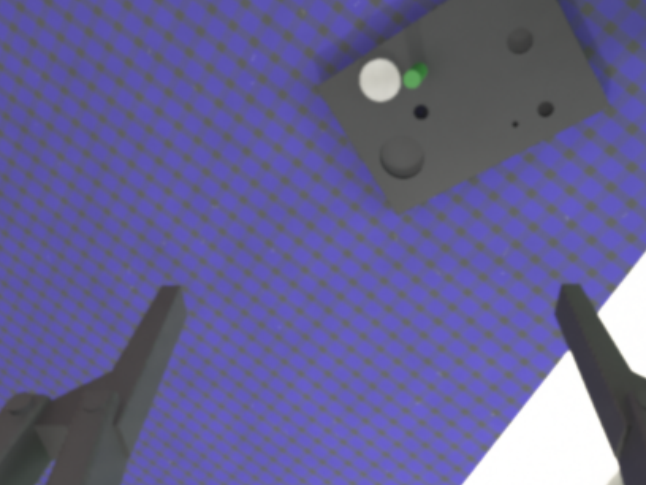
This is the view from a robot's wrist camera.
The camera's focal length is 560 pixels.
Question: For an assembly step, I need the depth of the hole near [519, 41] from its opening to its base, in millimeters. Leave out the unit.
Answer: 6

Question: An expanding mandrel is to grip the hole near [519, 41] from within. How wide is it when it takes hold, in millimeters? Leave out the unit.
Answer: 17

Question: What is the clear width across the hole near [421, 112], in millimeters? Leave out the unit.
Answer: 11

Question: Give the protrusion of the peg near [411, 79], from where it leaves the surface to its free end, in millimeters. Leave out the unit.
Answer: 38

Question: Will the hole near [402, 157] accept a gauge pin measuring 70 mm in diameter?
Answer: no

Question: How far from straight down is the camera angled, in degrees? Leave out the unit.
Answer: 30

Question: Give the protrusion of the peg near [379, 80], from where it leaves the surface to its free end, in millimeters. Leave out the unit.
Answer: 6

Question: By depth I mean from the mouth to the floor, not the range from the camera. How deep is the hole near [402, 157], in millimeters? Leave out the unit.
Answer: 6

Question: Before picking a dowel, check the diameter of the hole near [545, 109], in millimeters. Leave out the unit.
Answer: 11

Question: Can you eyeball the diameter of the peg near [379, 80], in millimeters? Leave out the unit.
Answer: 30

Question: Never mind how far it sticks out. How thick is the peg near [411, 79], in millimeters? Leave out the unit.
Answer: 11

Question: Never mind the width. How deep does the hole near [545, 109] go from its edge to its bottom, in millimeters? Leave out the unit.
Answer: 9

